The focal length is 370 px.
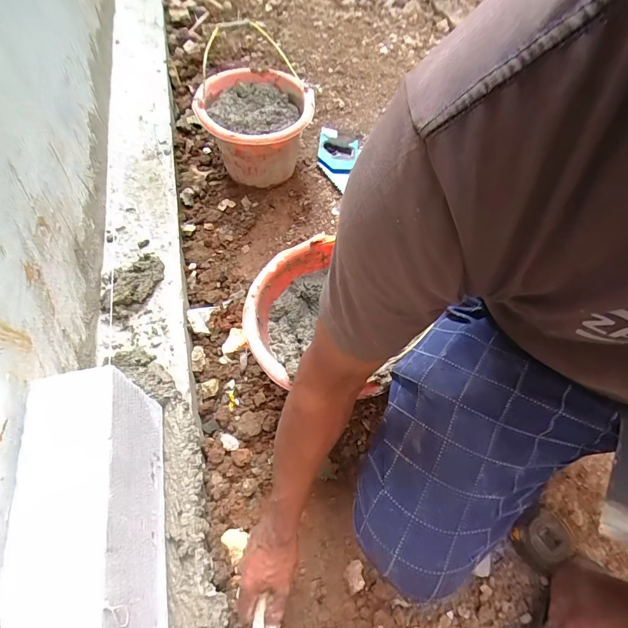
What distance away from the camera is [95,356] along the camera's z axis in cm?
72.0

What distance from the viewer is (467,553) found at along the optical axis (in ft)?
1.098

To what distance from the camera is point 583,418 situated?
13.81 inches

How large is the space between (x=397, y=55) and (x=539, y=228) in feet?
5.037

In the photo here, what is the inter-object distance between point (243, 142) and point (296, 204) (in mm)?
219

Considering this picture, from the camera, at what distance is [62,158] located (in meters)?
0.762

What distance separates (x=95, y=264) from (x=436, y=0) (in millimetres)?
1807

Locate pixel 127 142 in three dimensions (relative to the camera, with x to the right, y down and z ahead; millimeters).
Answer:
(-567, -521, 1125)

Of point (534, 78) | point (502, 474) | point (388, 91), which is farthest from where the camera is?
point (388, 91)

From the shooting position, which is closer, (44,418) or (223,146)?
(44,418)

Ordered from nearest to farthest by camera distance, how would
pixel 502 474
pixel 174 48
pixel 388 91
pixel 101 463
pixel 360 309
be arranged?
pixel 360 309 < pixel 502 474 < pixel 101 463 < pixel 388 91 < pixel 174 48

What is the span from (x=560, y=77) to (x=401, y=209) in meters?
0.085

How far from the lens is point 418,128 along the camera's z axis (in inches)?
7.28

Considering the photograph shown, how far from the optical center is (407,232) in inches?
8.31

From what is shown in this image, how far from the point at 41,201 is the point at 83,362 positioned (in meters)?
0.285

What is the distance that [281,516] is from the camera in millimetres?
466

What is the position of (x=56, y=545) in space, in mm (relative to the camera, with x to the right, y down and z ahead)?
(-272, 245, 392)

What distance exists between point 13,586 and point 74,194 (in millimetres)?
694

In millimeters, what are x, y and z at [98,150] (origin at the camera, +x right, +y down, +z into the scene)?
(-576, -436, 990)

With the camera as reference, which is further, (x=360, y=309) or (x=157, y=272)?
(x=157, y=272)

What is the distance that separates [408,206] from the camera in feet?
0.666

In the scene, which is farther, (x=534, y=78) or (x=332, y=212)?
(x=332, y=212)

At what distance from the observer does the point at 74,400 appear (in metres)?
0.459
